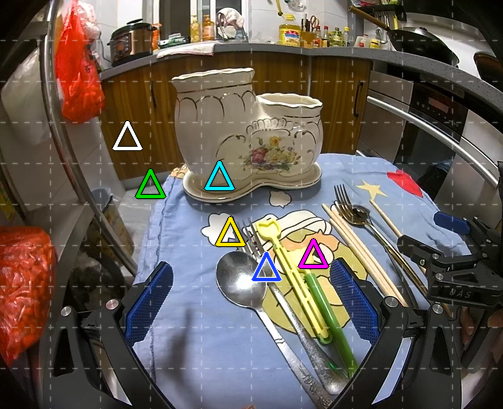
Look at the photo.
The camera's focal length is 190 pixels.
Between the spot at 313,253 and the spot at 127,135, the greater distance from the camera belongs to the spot at 127,135.
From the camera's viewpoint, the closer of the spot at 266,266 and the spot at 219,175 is the spot at 266,266.
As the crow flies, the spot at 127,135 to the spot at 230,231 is 105.0 centimetres.
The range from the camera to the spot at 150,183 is 113.1 centimetres.
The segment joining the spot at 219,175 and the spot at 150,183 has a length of 113.0 centimetres.
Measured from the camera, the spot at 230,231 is 20.5 centimetres away.
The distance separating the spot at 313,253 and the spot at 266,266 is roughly 4.9 centimetres.
